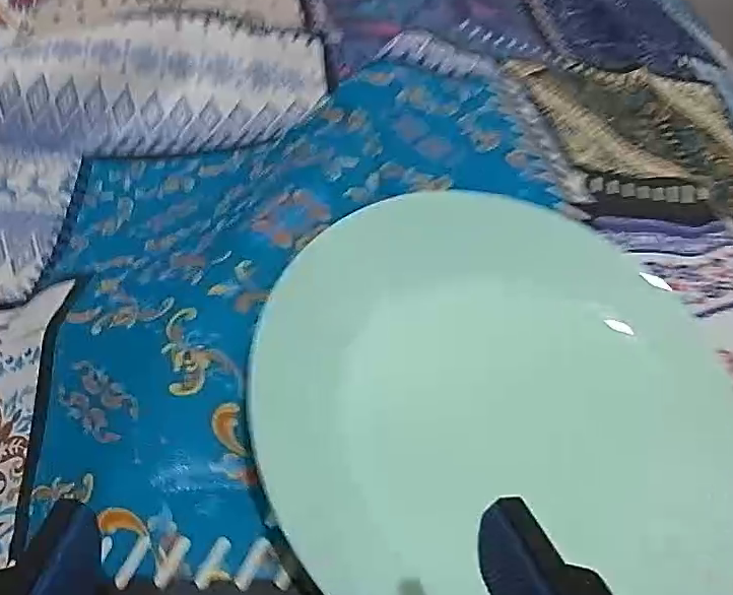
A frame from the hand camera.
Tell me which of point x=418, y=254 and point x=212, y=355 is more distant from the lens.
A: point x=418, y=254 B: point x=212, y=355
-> A
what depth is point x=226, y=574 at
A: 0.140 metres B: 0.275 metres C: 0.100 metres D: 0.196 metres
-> A
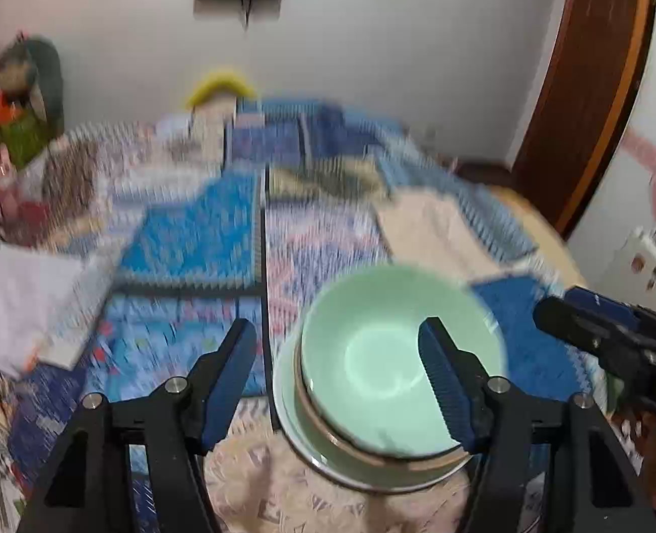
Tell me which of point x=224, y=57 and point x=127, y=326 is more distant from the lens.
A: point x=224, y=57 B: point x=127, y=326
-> A
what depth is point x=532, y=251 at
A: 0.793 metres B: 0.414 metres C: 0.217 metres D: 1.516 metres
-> B
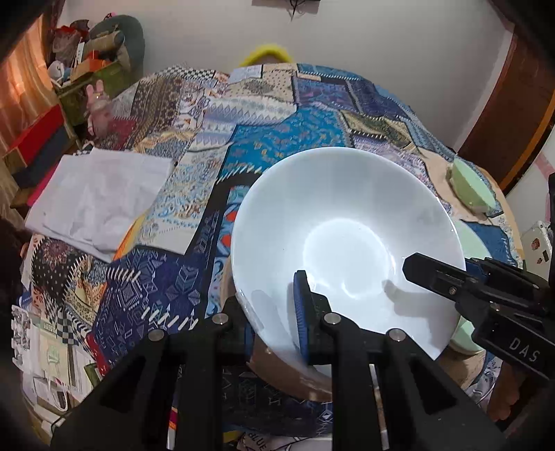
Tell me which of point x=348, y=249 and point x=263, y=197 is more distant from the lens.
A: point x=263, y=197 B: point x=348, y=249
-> B
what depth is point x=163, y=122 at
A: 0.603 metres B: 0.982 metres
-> A
